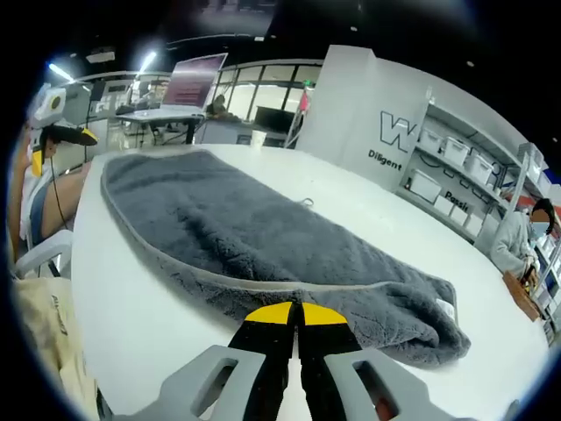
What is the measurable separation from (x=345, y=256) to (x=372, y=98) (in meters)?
2.756

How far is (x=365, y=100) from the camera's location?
210.9cm

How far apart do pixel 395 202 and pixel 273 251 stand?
0.730m

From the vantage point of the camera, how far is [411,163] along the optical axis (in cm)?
203.0

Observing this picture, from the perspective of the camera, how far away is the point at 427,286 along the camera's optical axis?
226mm

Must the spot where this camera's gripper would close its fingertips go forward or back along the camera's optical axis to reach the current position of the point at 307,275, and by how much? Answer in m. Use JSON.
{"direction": "forward", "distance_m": 0.068}

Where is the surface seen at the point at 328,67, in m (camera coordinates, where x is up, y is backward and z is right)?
(2.357, -2.134, 0.600)

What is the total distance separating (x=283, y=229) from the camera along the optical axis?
10.53 inches

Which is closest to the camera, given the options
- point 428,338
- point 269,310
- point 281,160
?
point 269,310

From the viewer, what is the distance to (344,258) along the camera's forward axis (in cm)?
24.5

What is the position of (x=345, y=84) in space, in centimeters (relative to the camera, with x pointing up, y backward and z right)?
(198.1, -213.6, 82.9)

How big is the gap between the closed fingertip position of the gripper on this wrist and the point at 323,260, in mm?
105

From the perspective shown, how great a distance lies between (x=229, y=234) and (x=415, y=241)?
0.441 metres

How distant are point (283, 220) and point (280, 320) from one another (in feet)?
0.695

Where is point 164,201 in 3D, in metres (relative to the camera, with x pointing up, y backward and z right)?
(0.026, -0.235, -0.190)

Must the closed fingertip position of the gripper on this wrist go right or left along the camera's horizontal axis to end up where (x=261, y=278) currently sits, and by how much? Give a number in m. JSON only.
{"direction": "left", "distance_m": 0.038}

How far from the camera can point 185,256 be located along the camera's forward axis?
16.6 centimetres

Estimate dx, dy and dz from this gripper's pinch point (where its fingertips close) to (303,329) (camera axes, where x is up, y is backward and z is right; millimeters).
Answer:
(2, 50, -5)

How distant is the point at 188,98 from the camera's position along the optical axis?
0.506m

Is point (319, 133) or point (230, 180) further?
point (319, 133)

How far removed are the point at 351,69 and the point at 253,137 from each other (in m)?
2.459

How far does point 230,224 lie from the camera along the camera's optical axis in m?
0.240

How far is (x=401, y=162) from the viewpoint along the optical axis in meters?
2.114

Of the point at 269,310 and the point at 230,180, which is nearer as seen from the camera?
the point at 269,310

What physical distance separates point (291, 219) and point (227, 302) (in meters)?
0.184

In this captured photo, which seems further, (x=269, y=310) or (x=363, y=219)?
(x=363, y=219)

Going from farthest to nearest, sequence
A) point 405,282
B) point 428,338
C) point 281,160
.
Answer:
1. point 281,160
2. point 405,282
3. point 428,338
